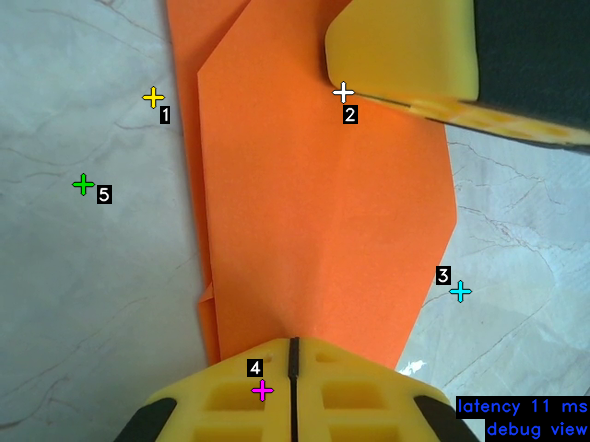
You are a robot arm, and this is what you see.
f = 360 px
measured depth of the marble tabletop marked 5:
65 millimeters
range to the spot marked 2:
99 millimeters
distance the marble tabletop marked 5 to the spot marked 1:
22 millimeters
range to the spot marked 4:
68 millimeters
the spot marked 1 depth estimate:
72 millimeters
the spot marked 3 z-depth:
146 millimeters
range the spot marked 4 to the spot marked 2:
77 millimeters
